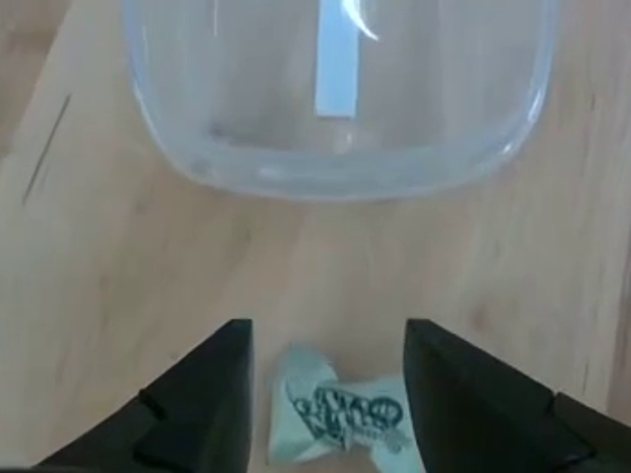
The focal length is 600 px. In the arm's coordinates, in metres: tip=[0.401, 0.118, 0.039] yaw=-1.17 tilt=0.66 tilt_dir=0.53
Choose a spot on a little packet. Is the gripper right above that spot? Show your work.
Little packet: at (340, 422)
Spot straight below the gripper: (342, 372)
Error right in the image ≈ -0.001 m
Error up in the image ≈ -0.012 m
Image right, in the arm's axes = (cos(yaw), sin(yaw)) = (cos(-1.17), sin(-1.17)) = (0.390, -0.921)
Image up, in the arm's axes = (-sin(yaw), cos(yaw)) = (0.921, 0.390)
Move = error right * image right + error up * image up = -0.001 * (0.390, -0.921) + (-0.012) * (0.921, 0.390) = (-0.011, -0.004) m
Goal = tip + move = (0.401, 0.118) + (-0.011, -0.004) = (0.390, 0.114) m
Distance to move = sqrt((-0.011)^2 + (-0.004)^2) = 0.012 m
Lined up (within 0.02 m)? 0.012 < 0.02, so yes
